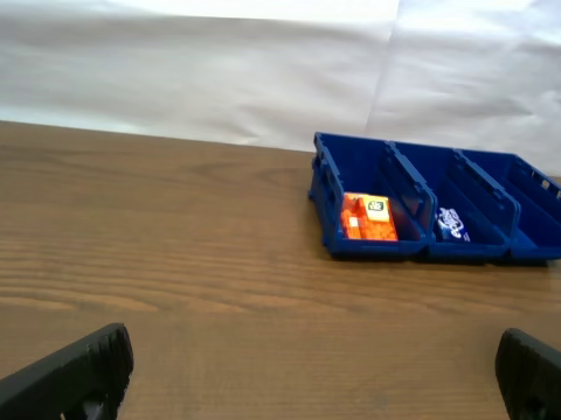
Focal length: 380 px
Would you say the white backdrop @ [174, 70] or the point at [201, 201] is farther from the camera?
I'd go with the white backdrop @ [174, 70].
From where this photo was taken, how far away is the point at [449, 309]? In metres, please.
0.350 metres from the camera.
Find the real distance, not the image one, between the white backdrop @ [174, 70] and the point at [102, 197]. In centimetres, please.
It's about 21.6 centimetres.
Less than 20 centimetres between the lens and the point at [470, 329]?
No.
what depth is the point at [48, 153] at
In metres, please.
I'd estimate 0.500 metres.
